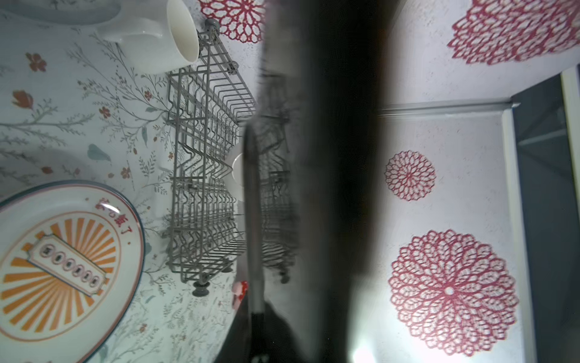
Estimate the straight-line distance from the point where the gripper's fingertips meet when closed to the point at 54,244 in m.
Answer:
0.233

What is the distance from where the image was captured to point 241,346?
6.6cm

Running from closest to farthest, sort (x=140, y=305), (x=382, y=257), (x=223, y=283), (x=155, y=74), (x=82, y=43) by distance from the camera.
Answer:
(x=82, y=43)
(x=140, y=305)
(x=155, y=74)
(x=223, y=283)
(x=382, y=257)

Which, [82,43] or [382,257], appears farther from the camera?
[382,257]

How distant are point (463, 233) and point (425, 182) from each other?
7.52 inches

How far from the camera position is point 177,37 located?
0.305 metres

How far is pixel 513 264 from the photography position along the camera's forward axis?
64.7 centimetres

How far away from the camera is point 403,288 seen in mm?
697

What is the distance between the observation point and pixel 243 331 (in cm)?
6.6

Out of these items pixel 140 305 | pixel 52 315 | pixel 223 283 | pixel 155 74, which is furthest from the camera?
pixel 223 283

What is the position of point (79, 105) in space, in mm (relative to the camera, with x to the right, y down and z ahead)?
(-224, -80, 231)

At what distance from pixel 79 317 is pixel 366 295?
2.529 ft

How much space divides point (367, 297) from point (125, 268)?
0.744 meters

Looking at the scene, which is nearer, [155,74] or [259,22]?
[155,74]

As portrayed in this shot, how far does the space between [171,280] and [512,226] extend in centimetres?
100.1

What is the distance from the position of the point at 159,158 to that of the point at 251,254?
0.351 m

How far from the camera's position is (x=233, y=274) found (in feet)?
2.321

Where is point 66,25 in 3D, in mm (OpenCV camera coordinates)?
(-225, -156, 217)

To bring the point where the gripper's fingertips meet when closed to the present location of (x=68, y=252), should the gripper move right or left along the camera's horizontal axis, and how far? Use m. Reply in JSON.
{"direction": "left", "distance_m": 0.209}

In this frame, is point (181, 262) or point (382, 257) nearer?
point (181, 262)

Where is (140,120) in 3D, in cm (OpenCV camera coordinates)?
(-20.9, -8.7, 31.4)

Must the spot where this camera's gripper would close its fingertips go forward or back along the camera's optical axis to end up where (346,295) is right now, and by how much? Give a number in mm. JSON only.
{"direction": "back", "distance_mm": 35}

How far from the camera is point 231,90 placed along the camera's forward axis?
1.958 ft

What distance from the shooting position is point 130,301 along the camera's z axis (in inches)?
10.49

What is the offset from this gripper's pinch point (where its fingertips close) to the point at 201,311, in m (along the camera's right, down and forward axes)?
(-0.184, 0.251, 0.402)

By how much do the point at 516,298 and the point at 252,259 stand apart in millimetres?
1016

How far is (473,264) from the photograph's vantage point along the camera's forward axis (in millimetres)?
666
